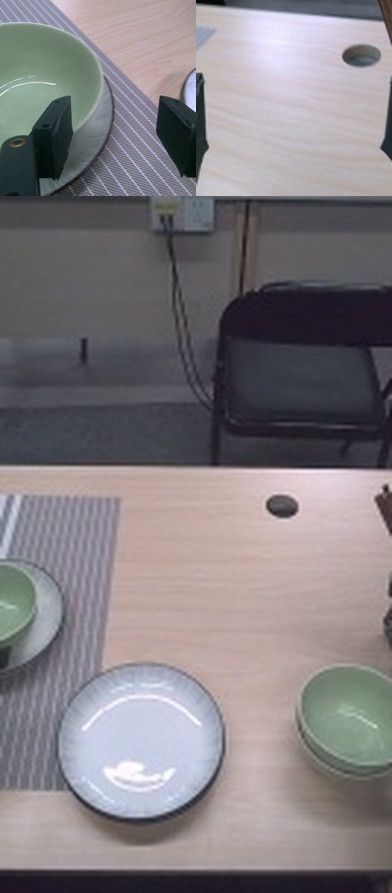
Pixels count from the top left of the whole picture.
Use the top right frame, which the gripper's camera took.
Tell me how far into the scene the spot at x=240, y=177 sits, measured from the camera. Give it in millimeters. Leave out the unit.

351

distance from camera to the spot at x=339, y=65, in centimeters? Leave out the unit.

45.8

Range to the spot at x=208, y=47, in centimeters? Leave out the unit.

53.5

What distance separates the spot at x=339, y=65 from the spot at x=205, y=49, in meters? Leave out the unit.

0.211

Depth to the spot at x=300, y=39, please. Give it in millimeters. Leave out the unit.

514

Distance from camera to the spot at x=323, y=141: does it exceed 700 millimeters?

No

